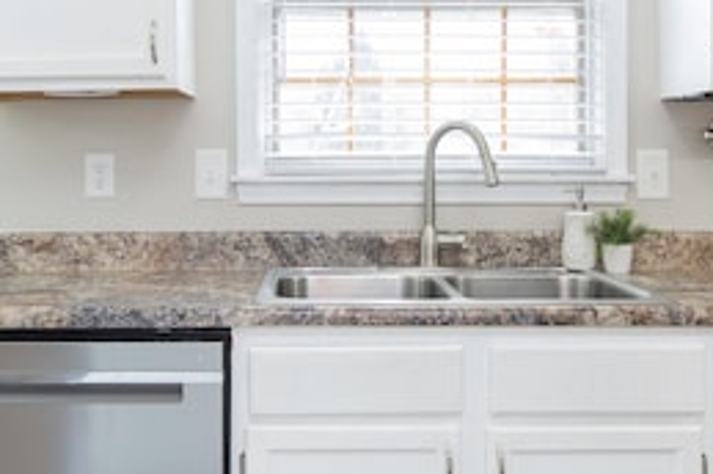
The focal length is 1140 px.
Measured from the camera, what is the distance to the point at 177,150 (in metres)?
2.94

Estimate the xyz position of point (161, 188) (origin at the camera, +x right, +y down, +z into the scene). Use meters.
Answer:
(-0.50, -0.12, 2.94)

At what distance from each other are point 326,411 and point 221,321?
0.88 ft

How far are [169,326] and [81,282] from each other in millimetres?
540

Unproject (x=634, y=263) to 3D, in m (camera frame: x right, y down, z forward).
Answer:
(0.71, 0.07, 2.89)

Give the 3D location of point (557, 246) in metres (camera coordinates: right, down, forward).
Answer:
(0.51, 0.02, 2.89)

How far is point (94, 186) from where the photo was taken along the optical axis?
2.93 meters

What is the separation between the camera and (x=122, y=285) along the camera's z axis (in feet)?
8.49

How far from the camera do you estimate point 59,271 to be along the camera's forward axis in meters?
2.88

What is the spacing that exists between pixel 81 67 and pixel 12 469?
2.95 feet

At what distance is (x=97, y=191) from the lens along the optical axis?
2936 mm

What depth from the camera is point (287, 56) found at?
115 inches

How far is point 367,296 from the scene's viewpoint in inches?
111

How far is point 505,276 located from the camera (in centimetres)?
278

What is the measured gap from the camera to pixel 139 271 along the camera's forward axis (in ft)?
9.43

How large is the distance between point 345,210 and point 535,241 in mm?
491

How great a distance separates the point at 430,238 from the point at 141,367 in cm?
90

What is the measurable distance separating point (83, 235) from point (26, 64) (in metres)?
0.53
